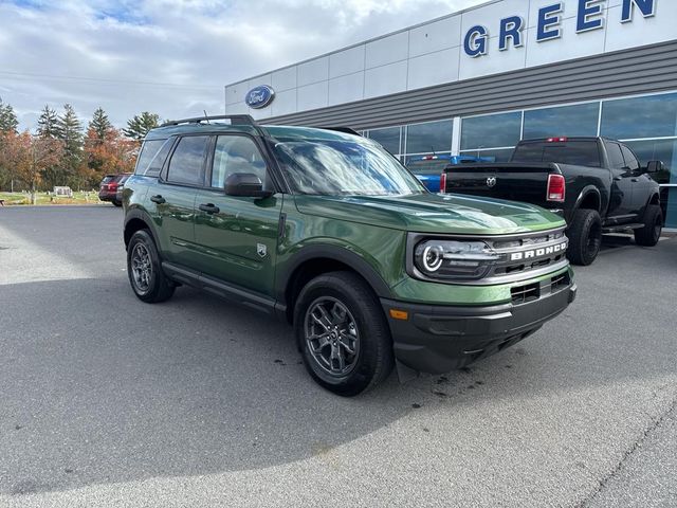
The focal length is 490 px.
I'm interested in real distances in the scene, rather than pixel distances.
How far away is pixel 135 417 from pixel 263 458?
0.91 m

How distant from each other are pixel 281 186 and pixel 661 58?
488 inches

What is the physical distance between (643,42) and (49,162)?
4895cm

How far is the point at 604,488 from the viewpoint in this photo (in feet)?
7.62

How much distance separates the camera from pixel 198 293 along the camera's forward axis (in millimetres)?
5867

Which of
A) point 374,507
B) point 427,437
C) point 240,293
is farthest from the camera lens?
point 240,293

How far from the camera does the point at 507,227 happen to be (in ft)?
9.55

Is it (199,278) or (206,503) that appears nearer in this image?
(206,503)

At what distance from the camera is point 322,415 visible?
2998 millimetres

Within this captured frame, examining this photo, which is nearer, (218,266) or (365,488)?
(365,488)

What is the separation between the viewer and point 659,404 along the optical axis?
3.15m

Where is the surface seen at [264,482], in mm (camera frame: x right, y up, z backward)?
(-356, -1105, -2352)

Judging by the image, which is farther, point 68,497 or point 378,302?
point 378,302

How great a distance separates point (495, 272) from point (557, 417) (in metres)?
1.02

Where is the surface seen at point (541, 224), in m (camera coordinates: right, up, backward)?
(1.33, 0.19, -3.19)

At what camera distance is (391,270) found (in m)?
2.82

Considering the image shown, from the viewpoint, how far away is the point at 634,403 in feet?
10.4

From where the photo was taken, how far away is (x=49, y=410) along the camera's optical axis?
2.97m

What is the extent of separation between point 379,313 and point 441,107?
15.1 m

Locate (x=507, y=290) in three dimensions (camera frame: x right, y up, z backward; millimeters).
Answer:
(982, -213, -2824)

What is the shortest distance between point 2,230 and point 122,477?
12745 millimetres

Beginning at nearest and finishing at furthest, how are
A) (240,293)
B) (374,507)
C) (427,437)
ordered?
(374,507), (427,437), (240,293)

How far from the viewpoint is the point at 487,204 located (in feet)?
11.2
